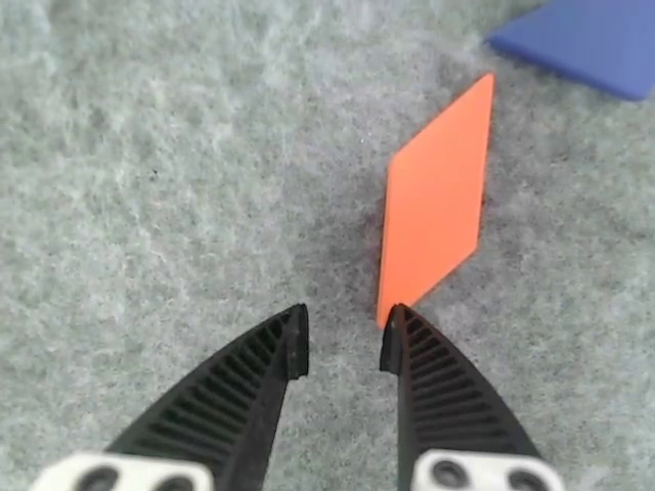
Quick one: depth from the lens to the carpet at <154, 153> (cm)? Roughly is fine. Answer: Depth: 13 centimeters.
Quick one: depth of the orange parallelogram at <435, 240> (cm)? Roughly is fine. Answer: Depth: 13 centimeters.
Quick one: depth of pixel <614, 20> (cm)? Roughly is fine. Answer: Depth: 12 centimeters.
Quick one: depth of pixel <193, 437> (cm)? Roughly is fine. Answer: Depth: 8 centimeters.
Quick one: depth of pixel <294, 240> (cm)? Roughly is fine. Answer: Depth: 13 centimeters.
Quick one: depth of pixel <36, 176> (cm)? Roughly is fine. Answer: Depth: 13 centimeters.
